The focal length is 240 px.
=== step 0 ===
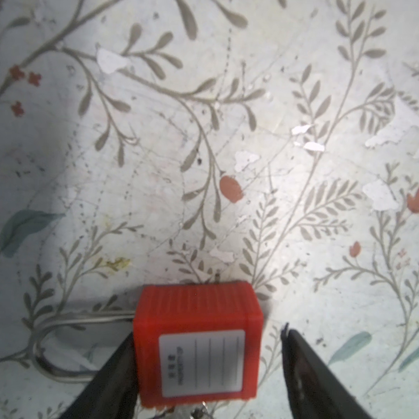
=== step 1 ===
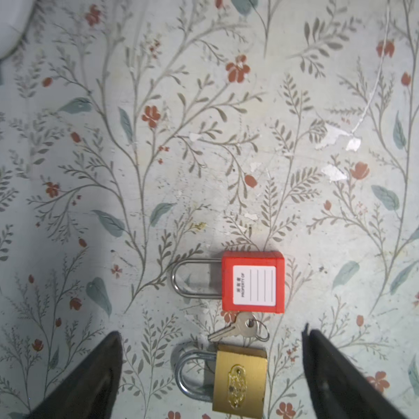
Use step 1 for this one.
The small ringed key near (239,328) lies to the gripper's right.
